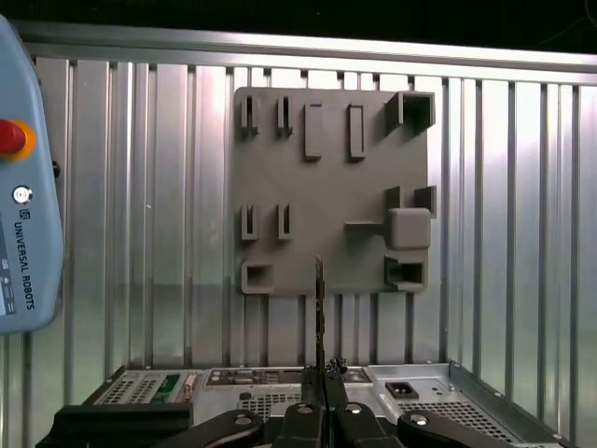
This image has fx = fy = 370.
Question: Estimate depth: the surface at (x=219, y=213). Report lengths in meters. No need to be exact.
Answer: It's 0.39 meters away.

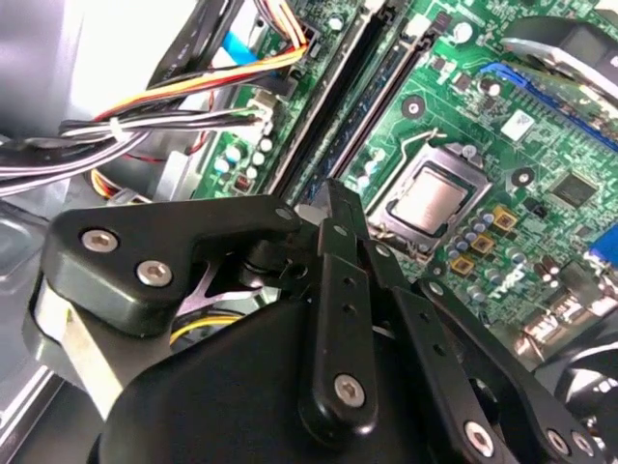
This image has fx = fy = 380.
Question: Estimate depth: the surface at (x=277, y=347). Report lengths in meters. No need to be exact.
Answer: It's 0.08 meters away.

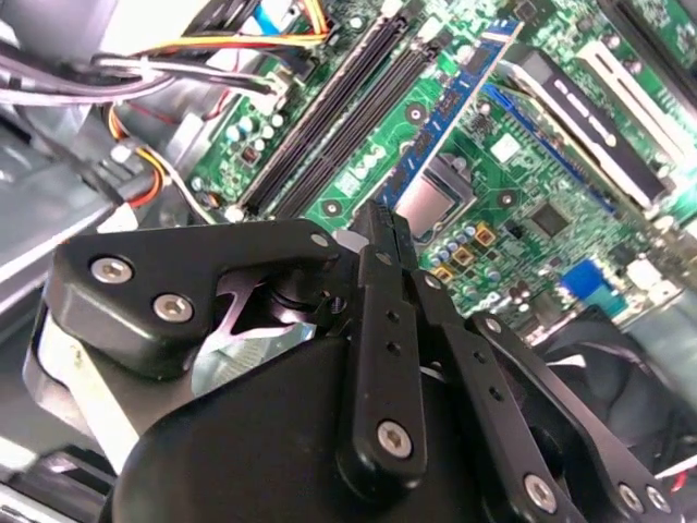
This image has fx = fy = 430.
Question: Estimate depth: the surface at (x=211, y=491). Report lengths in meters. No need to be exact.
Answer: It's 0.05 meters away.

